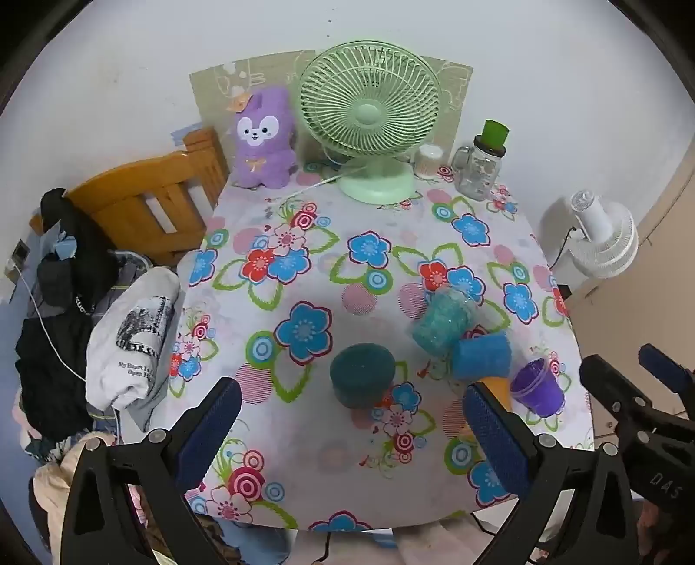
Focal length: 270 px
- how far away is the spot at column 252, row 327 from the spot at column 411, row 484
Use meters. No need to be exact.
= 0.32
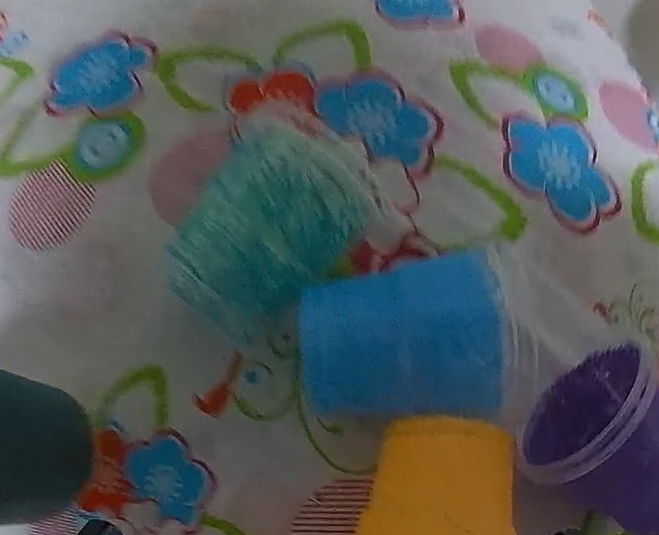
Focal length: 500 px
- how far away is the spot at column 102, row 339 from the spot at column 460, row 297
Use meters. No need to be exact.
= 0.16
